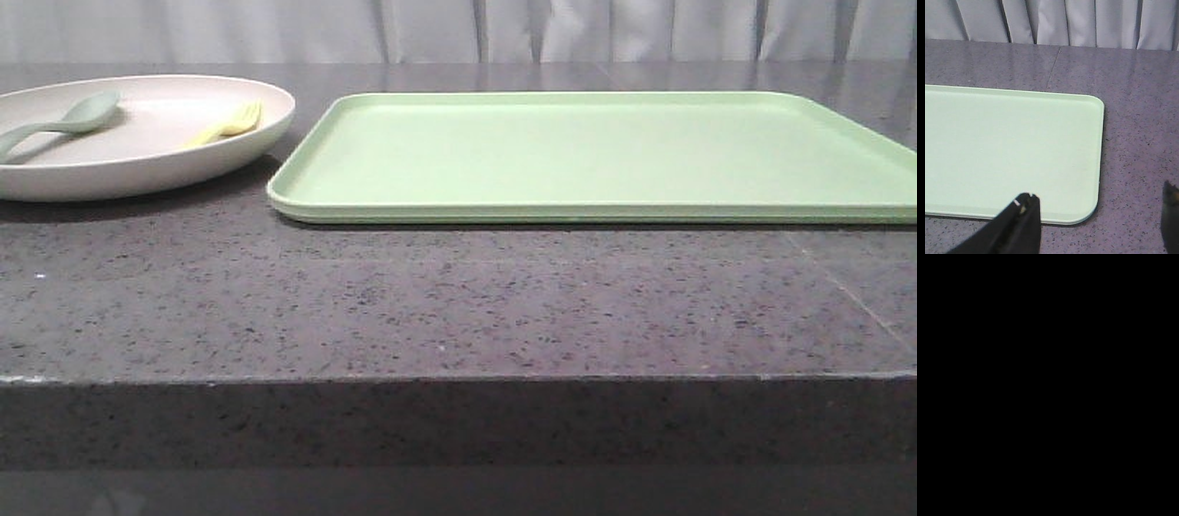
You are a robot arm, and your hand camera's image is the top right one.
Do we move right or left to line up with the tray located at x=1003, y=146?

Left, that's it.

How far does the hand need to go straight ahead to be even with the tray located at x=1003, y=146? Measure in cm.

It's 29 centimetres.

